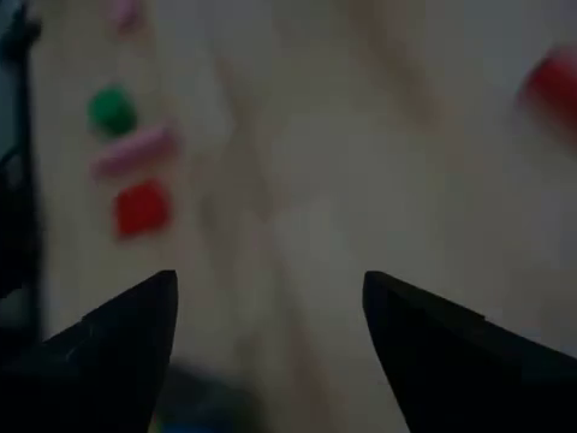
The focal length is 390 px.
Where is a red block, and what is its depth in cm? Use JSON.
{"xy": [143, 199], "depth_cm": 30.5}
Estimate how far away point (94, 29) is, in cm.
42.0
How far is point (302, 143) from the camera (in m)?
0.29
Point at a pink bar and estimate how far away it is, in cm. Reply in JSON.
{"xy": [149, 144], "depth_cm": 32.1}
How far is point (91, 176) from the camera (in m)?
0.35
